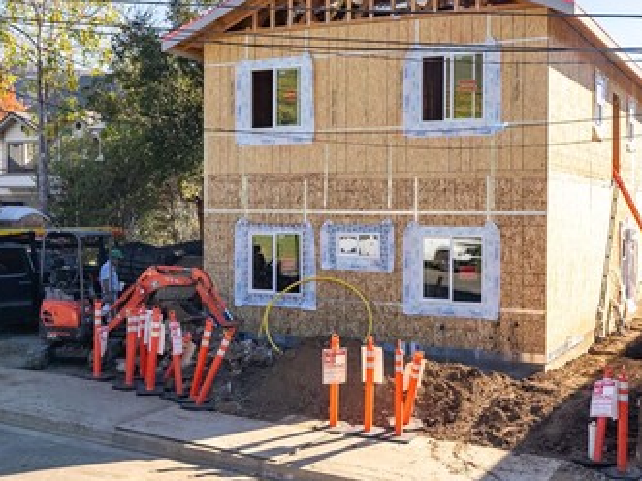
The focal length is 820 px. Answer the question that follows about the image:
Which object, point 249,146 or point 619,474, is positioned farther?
point 249,146

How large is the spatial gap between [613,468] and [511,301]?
4627 millimetres

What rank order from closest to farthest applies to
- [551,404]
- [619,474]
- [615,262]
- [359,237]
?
[619,474] → [551,404] → [359,237] → [615,262]

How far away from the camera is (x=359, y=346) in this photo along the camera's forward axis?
14251 mm

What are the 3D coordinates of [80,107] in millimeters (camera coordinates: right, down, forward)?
(-7588, -4219, 26447)

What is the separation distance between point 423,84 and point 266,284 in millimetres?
4900

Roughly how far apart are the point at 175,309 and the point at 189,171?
1111 cm

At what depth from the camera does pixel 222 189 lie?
1639 centimetres

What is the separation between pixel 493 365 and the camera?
13653mm

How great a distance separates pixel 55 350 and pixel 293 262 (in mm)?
4504

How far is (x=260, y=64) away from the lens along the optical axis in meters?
15.8

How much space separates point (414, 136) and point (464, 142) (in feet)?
3.02

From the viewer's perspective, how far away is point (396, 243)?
14567mm

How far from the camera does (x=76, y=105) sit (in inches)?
1030

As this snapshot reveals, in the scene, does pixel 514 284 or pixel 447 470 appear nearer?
pixel 447 470

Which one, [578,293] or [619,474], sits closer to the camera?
[619,474]

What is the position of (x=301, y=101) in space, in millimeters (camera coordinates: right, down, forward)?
(-354, -2596, 15359)

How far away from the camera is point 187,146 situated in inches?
982

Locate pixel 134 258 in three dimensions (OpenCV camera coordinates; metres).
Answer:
(-4.29, 0.42, 19.36)

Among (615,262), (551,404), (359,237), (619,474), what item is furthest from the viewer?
(615,262)

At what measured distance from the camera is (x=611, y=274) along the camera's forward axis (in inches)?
714

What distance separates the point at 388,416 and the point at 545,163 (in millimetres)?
4968

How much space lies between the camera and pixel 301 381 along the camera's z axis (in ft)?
40.7
